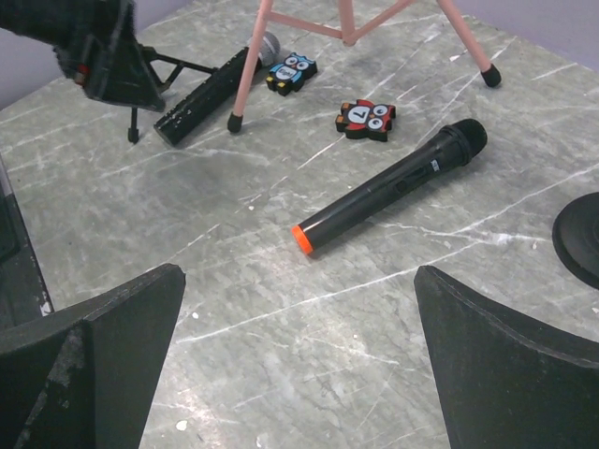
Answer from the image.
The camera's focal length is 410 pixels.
Give me the range from the camera to the spot at pixel (x=388, y=152). Tell me briefly.
Looks like 50 centimetres.
The spot at pixel (x=332, y=139) or the spot at pixel (x=377, y=46): which one is nearer the camera? Answer in a sentence.
It looks like the spot at pixel (x=332, y=139) is nearer.
For this image, determine the depth of the spot at pixel (x=446, y=157). Answer in a sentence.
I'd estimate 44 centimetres.
How far is the spot at pixel (x=305, y=167) from where the picture was taken? Tell me briefly.
52 centimetres.
From where this photo was taken, how far away is the spot at pixel (x=384, y=130)? Tell me briefly.
50 centimetres.
depth of the spot at pixel (x=419, y=186)
Tell me briefly.
Around 46 centimetres.
how far the spot at pixel (x=388, y=152) from the spot at pixel (x=305, y=167)
Tell me briefly.
Just about 11 centimetres.
Now find how far the spot at pixel (x=332, y=139) is from the spot at pixel (x=377, y=46). Tell me briefly.
Close to 20 centimetres.
